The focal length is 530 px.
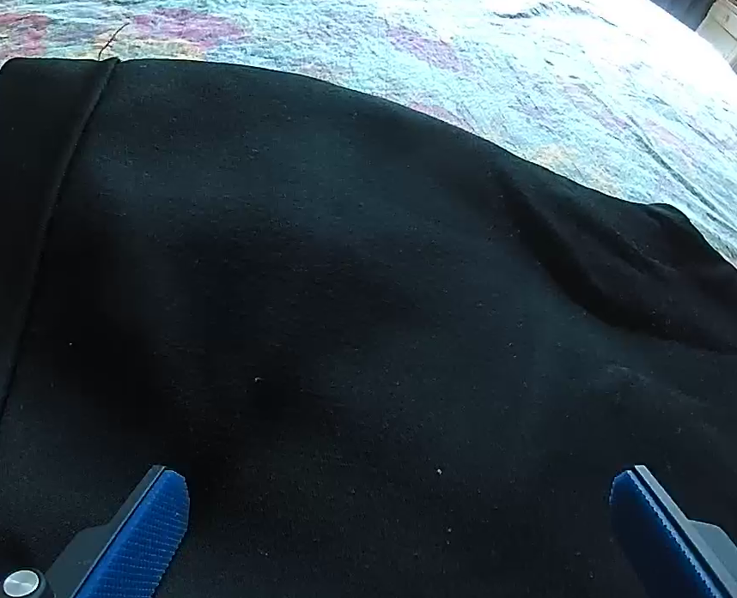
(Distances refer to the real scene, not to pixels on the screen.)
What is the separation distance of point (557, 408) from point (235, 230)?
10.9 centimetres

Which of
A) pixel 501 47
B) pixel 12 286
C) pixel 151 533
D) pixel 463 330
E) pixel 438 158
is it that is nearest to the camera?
pixel 151 533

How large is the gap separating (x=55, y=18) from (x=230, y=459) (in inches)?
10.44

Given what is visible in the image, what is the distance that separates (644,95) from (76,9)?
0.532 meters

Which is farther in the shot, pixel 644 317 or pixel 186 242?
pixel 644 317

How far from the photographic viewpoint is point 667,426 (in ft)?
0.560

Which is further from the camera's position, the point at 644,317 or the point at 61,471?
the point at 644,317

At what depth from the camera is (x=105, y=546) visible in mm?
70

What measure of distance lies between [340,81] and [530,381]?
0.604 feet

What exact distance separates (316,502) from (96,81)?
13.7cm

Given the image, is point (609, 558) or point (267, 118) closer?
point (609, 558)

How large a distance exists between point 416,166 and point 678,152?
1.186 feet

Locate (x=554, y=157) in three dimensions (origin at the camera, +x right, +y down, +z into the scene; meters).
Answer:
(0.109, -0.085, 0.289)

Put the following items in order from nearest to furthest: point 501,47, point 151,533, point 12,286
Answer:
point 151,533 → point 12,286 → point 501,47

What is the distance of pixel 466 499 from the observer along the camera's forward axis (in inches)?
4.85

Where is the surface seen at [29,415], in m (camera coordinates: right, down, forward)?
(-0.076, 0.025, 0.097)

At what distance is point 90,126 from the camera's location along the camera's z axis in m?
0.130

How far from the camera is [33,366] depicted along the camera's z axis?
10.4 centimetres

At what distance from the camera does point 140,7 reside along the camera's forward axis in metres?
0.255

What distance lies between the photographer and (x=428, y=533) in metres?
0.115

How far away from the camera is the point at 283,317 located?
0.132 metres

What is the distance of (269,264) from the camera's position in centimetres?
13.7

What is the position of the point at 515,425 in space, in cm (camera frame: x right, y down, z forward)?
(4.2, 3.6, 14.3)
